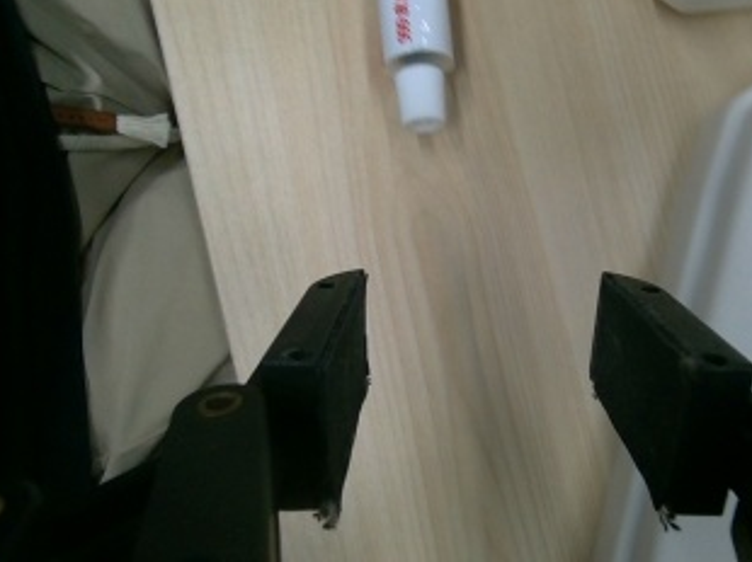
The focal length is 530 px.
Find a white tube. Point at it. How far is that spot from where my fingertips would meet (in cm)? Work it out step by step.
Where the fingertips would meet: at (470, 301), depth ≈ 11.2 cm
White tube: at (423, 98), depth ≈ 15.3 cm
Forward = object depth - fingertip depth = 15.3 - 11.2 = 4.1 cm
Right of the fingertips ≈ -1.0 cm
Down from the fingertips ≈ -5.7 cm
Straight-line distance = √(forward² + right² + down²) = √(4.1² + (-1.0)² + (-5.7)²) = 7.1 cm
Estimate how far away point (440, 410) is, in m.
0.17
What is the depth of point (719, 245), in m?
0.14
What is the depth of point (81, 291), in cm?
25.1
